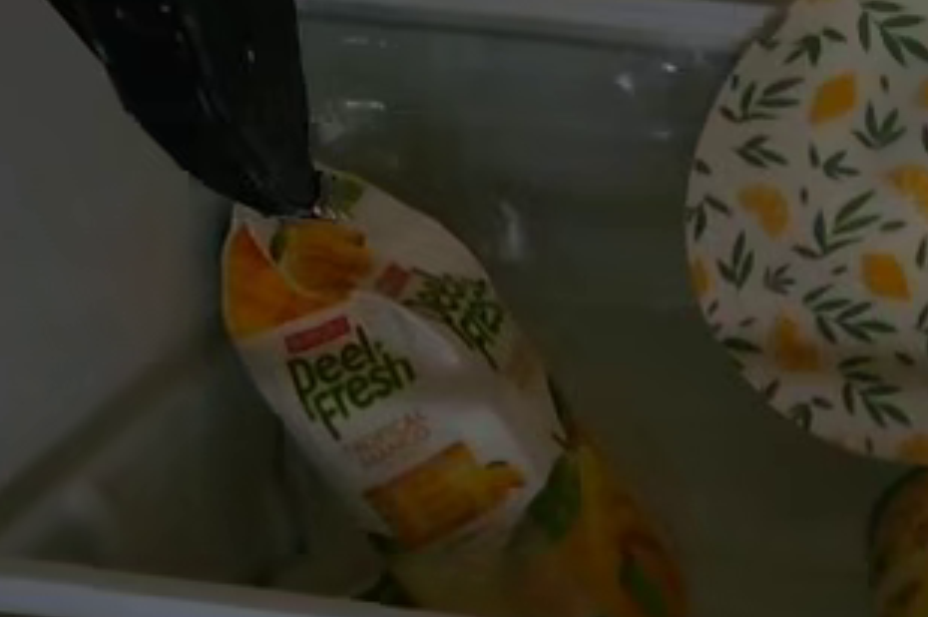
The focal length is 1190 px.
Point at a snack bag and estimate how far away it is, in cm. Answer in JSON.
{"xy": [369, 327], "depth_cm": 25.5}
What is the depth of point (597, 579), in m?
0.270
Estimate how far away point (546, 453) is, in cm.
26.7
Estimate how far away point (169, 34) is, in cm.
7.9
